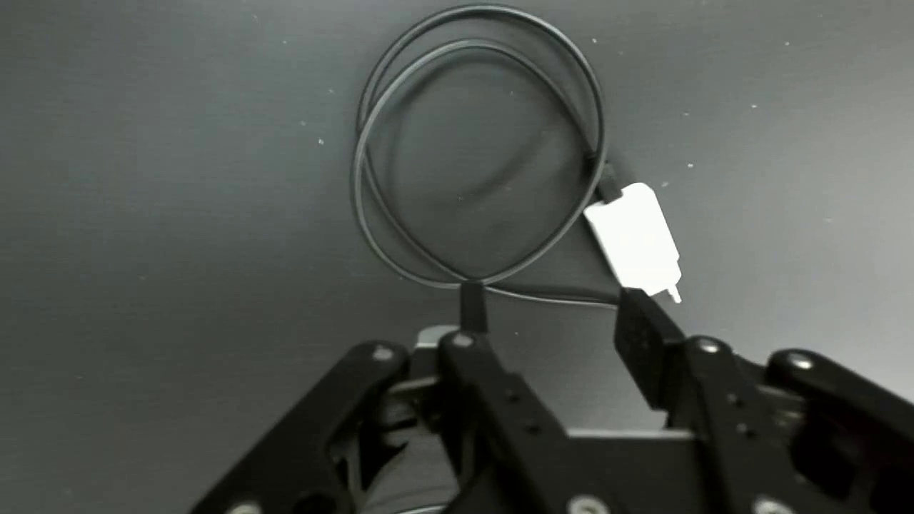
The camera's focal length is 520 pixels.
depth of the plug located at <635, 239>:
32 centimeters
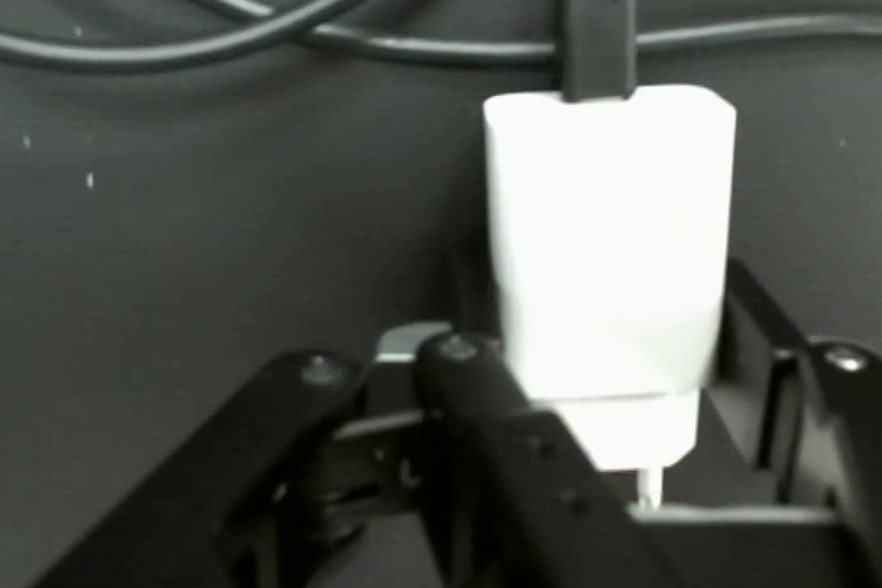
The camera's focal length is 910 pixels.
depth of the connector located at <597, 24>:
14 centimeters
